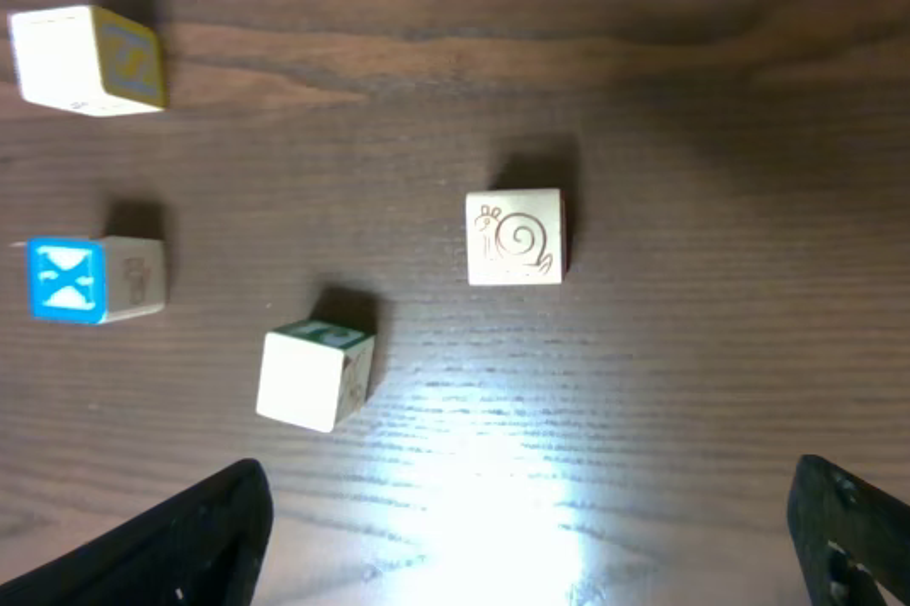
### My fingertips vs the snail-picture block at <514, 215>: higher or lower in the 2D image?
In the 2D image, the fingertips appear lower than the snail-picture block at <514, 215>.

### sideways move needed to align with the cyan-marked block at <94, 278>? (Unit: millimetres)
Close to 154 mm to the left.

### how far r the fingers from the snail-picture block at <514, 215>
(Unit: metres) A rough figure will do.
About 0.10 m from the snail-picture block at <514, 215>.

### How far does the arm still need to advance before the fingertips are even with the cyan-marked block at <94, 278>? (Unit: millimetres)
Something like 111 mm.

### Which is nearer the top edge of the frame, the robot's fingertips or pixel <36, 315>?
Pixel <36, 315> is nearer the top of the frame than the robot's fingertips.

